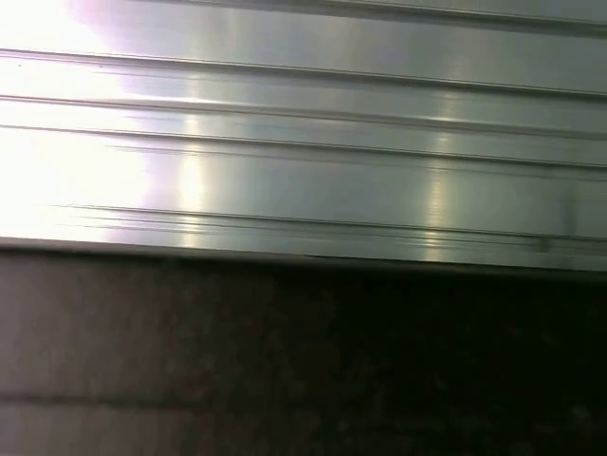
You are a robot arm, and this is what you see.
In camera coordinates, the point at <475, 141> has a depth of 19 cm.
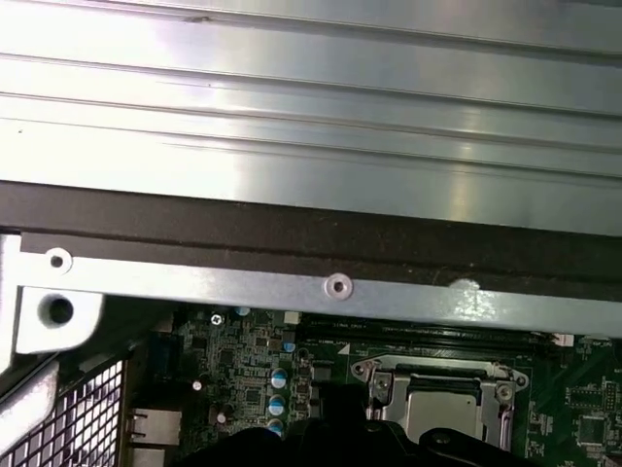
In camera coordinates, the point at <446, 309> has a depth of 7 cm.
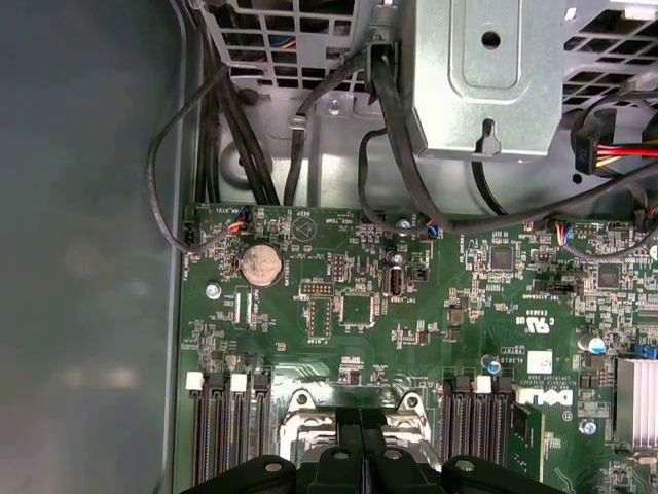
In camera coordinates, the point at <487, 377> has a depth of 19 cm.
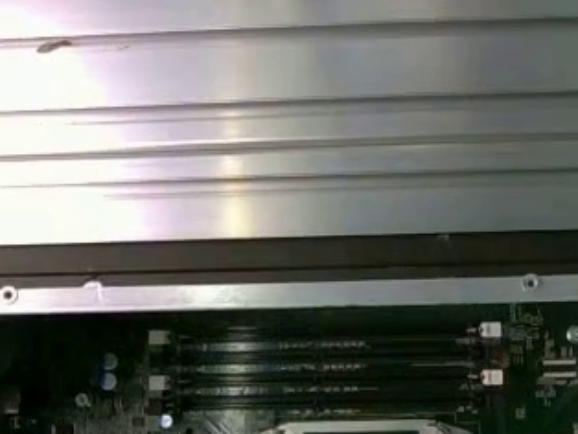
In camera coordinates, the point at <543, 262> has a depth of 18 cm.
